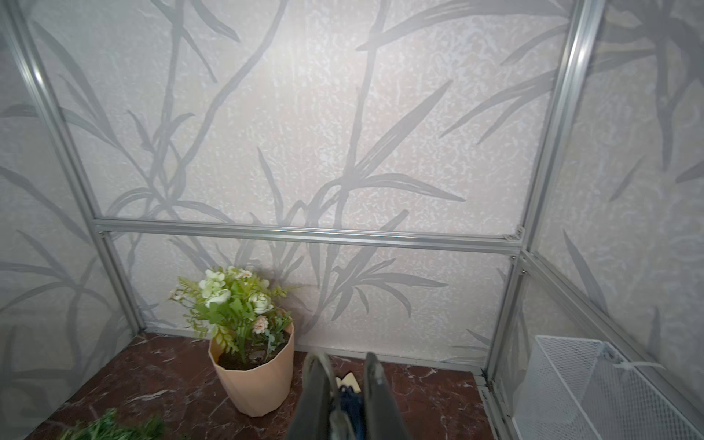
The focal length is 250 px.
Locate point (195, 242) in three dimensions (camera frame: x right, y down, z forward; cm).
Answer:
(-45.5, 5.9, 75.6)

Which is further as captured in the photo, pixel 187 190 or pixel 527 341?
pixel 187 190

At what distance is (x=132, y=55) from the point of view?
0.58 metres

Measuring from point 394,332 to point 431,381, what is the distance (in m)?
0.15

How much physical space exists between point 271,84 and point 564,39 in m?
0.58

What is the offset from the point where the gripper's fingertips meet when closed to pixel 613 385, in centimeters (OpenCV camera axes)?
(35.6, 15.2, 23.1)

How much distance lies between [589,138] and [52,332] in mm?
1334

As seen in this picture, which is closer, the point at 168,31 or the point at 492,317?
the point at 168,31

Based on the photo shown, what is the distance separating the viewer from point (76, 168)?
702mm

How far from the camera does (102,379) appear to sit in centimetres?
72.0

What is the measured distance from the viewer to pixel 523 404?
1.287ft

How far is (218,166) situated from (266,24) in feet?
1.09

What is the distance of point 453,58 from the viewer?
1.612ft

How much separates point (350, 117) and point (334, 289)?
0.45m

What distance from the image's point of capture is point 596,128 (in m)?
0.41

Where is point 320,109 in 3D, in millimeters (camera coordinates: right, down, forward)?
(-54, -238, 565)

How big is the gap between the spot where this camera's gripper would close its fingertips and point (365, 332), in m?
0.74

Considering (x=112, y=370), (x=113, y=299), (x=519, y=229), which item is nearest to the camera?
(x=519, y=229)

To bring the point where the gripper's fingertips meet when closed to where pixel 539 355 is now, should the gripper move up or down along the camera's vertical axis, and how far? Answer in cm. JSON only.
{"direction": "down", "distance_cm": 12.9}

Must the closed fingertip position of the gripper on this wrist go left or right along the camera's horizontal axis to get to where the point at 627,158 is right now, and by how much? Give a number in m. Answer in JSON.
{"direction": "right", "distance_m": 0.417}

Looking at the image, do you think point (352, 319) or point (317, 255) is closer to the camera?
point (317, 255)

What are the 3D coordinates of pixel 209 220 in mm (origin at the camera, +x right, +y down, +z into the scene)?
(-392, -1, 721)

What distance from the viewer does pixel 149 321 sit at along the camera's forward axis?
2.988 ft

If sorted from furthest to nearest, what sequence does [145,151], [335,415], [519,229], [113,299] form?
1. [113,299]
2. [145,151]
3. [519,229]
4. [335,415]

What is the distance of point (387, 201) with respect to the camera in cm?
62.0

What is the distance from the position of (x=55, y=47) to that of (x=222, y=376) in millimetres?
836

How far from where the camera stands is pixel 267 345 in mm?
634
